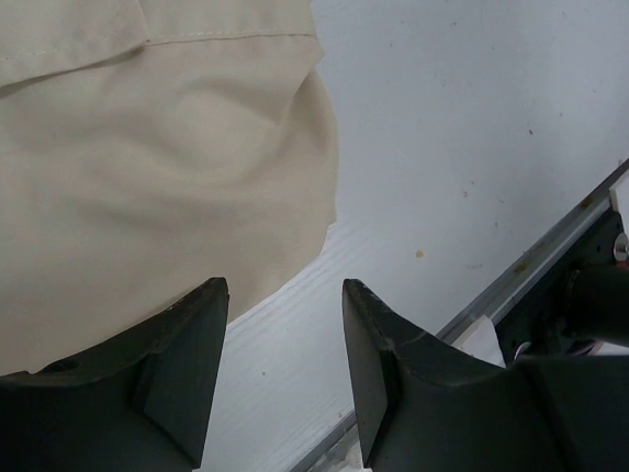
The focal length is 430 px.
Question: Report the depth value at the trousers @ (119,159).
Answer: 14.6 cm

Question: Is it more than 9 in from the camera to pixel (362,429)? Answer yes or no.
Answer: No

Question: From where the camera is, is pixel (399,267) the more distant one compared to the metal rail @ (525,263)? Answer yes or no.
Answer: No

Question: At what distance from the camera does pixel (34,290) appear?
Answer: 13.5 cm

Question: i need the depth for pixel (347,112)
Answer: 23.7 cm

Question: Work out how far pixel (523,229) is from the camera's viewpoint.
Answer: 33.6 cm

